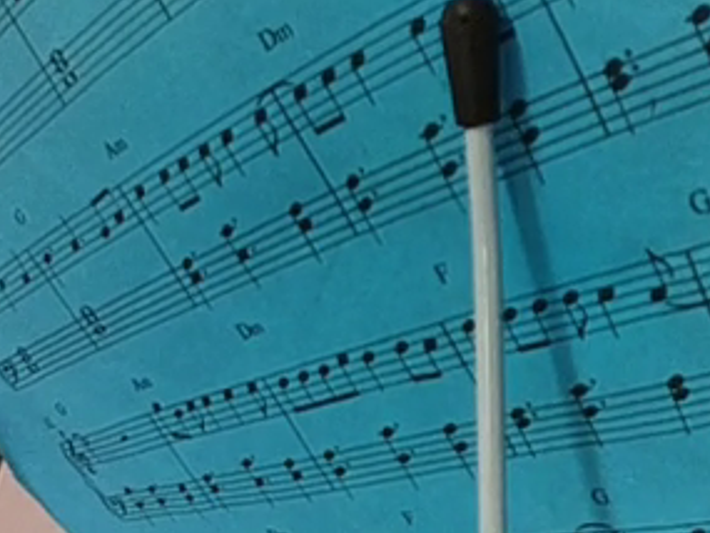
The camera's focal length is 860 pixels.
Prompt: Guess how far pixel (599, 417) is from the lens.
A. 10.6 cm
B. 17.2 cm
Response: A

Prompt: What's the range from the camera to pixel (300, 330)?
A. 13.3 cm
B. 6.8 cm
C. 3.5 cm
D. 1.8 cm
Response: A

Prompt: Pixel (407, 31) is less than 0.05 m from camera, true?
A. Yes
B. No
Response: B

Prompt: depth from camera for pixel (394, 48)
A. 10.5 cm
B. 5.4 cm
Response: A

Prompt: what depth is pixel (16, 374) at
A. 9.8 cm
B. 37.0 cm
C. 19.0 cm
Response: C

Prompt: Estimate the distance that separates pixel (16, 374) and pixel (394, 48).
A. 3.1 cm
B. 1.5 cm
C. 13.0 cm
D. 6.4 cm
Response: C

